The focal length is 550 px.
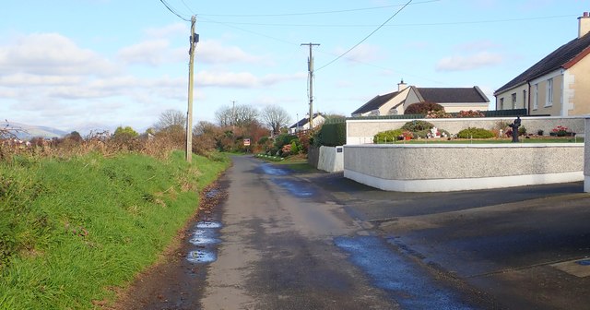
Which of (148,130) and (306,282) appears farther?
(148,130)

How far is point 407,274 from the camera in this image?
800 cm

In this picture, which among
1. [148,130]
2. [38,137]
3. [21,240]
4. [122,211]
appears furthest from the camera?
[148,130]

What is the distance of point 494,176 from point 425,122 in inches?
519

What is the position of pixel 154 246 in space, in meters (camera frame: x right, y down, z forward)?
(-2.45, 1.60, 9.50)

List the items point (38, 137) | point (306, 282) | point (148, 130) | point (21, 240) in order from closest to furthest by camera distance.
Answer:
point (21, 240), point (306, 282), point (38, 137), point (148, 130)

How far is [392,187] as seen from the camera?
19.4 meters

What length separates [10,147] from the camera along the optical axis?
10109 mm

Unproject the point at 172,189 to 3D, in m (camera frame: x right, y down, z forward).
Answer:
(-3.56, 1.01, 15.91)

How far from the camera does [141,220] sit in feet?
33.0

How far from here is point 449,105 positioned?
5678 centimetres

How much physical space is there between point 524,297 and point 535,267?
1365mm

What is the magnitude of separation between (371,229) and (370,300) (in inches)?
221

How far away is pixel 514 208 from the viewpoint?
12672 millimetres

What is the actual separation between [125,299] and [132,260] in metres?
1.19

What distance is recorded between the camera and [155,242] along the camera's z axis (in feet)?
31.9

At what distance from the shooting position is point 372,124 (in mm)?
32094

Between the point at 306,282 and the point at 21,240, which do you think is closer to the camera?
the point at 21,240

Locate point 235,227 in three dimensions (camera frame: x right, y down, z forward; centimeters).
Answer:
(-143, 174, 1313)

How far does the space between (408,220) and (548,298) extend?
259 inches

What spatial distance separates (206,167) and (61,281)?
94.1 feet

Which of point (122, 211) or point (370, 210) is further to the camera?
point (370, 210)

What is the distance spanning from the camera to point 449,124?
3009 cm
